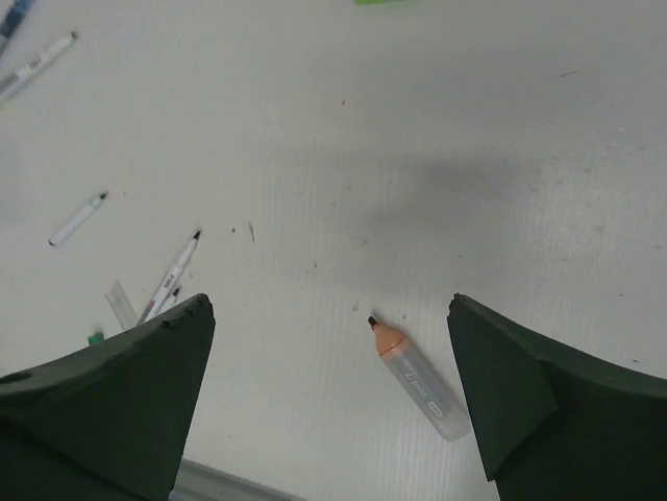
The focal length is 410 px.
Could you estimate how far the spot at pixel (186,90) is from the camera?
Roughly 30.6 cm from the viewpoint.
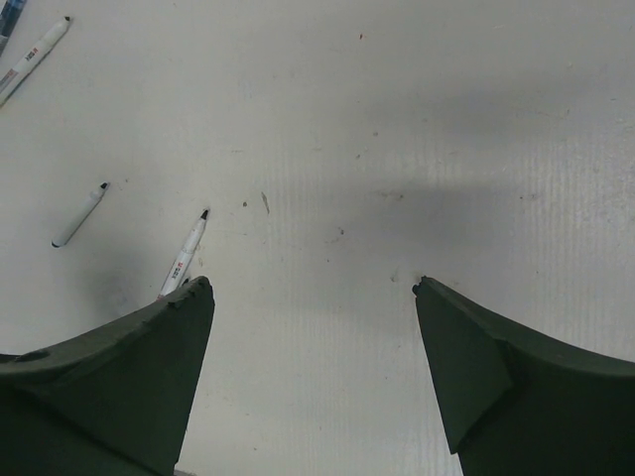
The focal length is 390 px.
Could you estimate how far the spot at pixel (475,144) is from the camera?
Roughly 20.8 cm from the viewpoint.
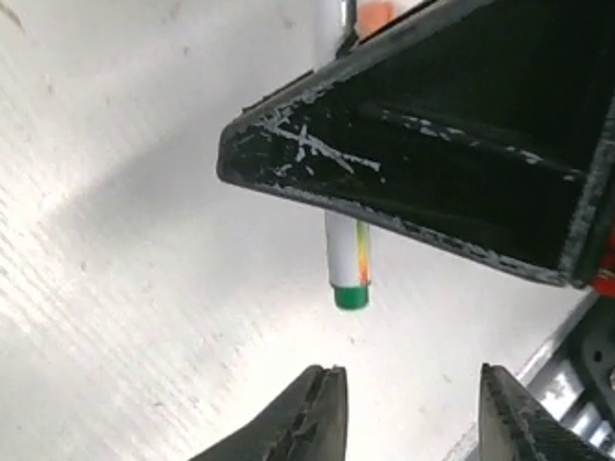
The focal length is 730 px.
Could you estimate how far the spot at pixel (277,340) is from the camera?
Roughly 27.1 cm from the viewpoint.
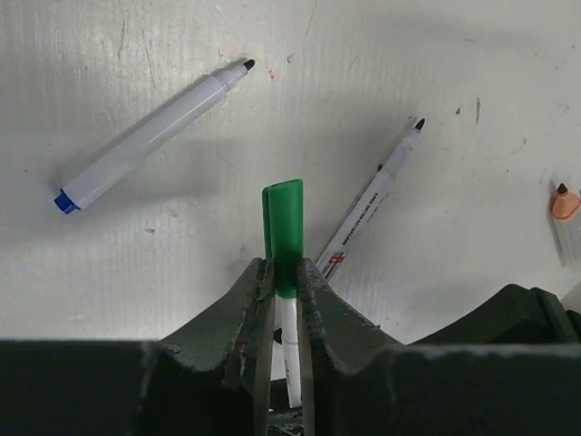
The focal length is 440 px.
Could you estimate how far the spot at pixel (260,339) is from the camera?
Roughly 9.6 cm from the viewpoint.
